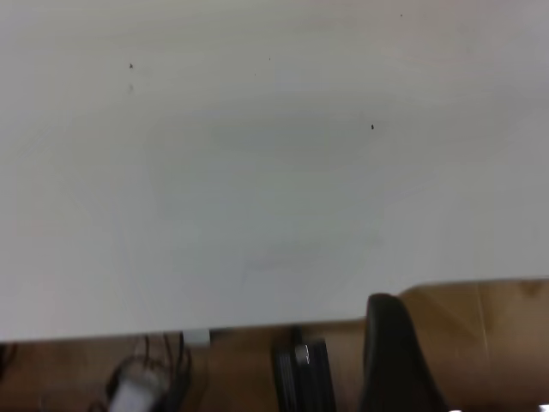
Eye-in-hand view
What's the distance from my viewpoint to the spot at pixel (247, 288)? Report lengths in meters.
It's about 0.428 m away.

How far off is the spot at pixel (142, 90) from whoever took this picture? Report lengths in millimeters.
That's 477 mm.

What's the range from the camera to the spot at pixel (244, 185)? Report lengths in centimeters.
It's 45.3 cm away.

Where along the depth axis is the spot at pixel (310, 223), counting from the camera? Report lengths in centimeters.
Looks like 44.2 cm.

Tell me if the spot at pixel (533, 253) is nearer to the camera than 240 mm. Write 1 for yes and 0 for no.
0

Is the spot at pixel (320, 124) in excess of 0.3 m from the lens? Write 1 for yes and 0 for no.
1

